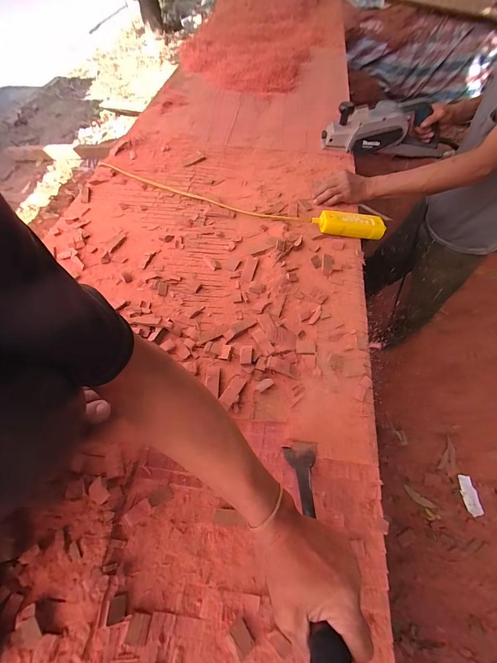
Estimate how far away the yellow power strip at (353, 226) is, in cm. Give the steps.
Opposite edges: (311, 219), (386, 229)
Physical size ~ 18.9 cm
Apparent size = sqrt((386 - 311)**2 + (229 - 219)**2) = 76 px
Focal length ~ 290 px
Distance from the camera = focal length * physical size / apparent size = 290 * 18.9 / 76 = 72.1 cm
